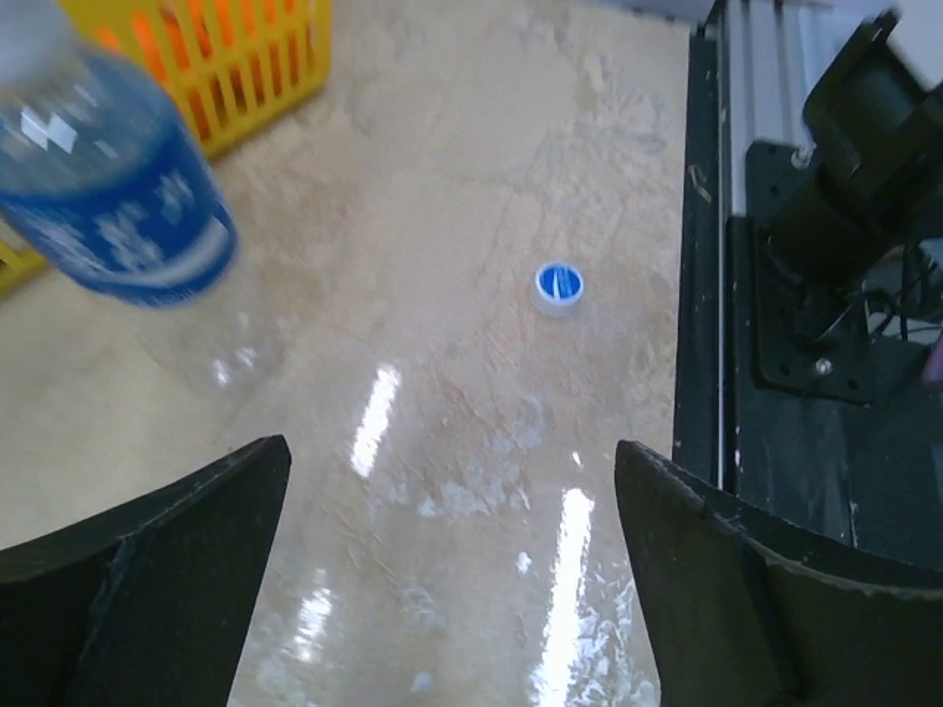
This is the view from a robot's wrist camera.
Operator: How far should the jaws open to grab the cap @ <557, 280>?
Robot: ~3.0 centimetres
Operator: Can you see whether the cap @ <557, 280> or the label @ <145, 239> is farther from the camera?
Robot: the cap
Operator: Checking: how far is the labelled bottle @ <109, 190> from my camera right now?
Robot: ~16.7 centimetres
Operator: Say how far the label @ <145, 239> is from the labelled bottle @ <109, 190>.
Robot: ~2.1 centimetres
